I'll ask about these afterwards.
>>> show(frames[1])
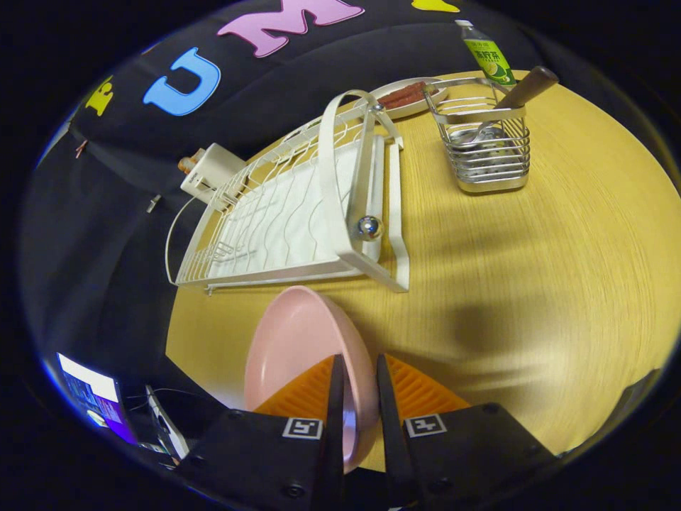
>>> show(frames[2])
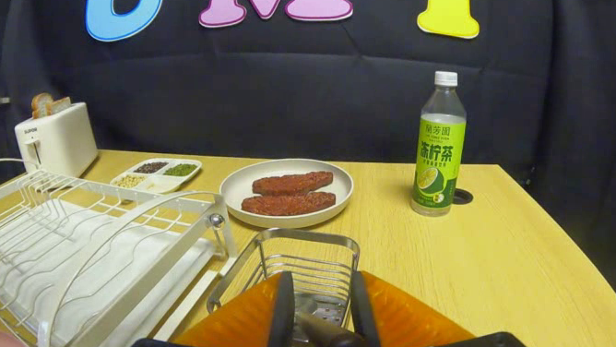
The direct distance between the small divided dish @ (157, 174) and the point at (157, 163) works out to 71 mm.
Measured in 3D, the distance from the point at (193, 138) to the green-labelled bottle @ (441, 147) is 553 mm.
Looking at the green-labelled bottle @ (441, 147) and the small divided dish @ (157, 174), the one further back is the small divided dish.
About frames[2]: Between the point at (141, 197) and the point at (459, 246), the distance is 361 mm.
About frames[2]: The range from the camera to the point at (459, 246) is 306 mm.
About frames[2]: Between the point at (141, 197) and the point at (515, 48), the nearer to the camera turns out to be the point at (141, 197).
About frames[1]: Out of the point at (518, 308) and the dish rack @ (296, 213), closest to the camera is the point at (518, 308).
